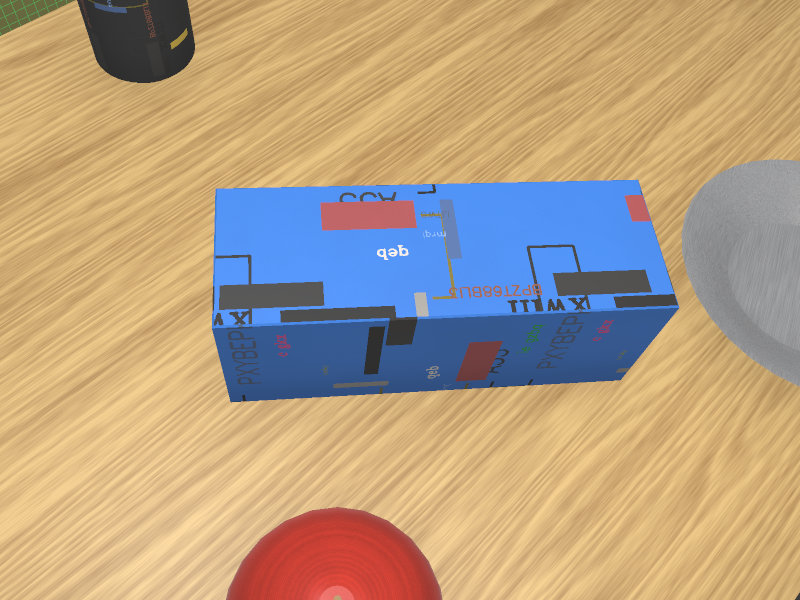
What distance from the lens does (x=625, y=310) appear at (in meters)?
0.329

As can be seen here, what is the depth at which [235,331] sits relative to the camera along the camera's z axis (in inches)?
12.22

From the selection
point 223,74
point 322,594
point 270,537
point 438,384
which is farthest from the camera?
point 223,74

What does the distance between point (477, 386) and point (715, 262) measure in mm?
159

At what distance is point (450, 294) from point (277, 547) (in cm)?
12.2

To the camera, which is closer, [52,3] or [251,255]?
[251,255]

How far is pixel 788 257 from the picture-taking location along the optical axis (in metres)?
0.443

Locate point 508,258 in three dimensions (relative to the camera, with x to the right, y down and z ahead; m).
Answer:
(0.047, -0.018, 0.336)

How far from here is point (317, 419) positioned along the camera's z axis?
37.2cm

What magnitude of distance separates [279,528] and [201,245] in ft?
0.600

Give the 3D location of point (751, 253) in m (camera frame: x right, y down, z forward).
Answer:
(0.203, -0.027, 0.442)

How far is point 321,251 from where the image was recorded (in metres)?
0.329

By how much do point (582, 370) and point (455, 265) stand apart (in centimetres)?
9.7

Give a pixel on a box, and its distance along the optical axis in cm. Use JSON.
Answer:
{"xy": [433, 286], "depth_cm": 32.5}

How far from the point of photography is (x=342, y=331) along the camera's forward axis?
32.0 centimetres

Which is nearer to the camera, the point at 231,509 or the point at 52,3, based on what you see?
the point at 231,509

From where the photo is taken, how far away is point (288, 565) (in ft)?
0.877

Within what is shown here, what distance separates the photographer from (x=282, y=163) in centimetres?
45.0
